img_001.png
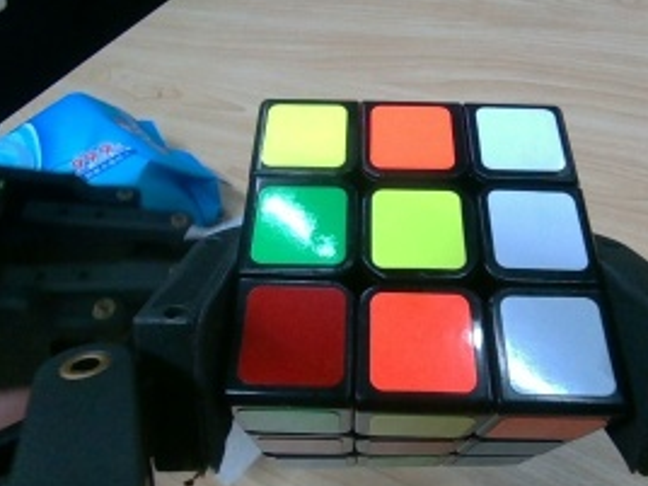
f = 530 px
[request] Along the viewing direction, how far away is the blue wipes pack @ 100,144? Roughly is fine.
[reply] 0.27 m
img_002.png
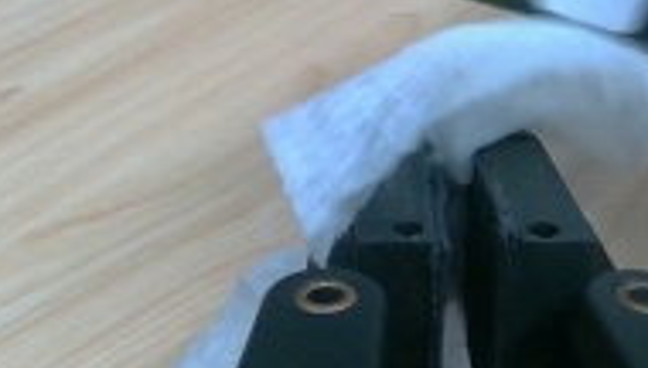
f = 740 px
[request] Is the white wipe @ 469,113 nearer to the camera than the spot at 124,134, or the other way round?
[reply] The white wipe @ 469,113
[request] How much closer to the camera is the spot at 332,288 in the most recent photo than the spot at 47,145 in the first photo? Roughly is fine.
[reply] 0.20 m
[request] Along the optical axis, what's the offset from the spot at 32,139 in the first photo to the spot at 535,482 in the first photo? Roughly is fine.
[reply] -0.11 m
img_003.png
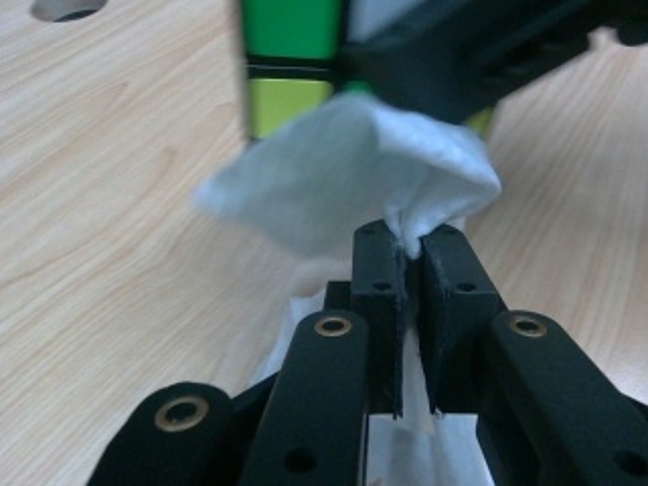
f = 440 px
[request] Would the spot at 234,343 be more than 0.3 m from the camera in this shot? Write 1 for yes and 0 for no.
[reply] 0
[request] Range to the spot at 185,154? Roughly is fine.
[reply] 0.22 m
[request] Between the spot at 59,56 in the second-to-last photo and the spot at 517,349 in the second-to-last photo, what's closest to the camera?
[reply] The spot at 517,349 in the second-to-last photo
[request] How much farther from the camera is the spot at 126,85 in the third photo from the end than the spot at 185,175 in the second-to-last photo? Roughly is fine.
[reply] 0.25 m
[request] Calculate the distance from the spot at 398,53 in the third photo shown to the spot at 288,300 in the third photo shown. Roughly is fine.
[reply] 0.12 m
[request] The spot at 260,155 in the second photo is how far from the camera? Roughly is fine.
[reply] 0.21 m
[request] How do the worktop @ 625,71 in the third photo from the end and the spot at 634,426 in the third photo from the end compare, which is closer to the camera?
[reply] The spot at 634,426 in the third photo from the end
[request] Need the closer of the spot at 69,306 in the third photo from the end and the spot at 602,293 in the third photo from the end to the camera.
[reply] The spot at 602,293 in the third photo from the end
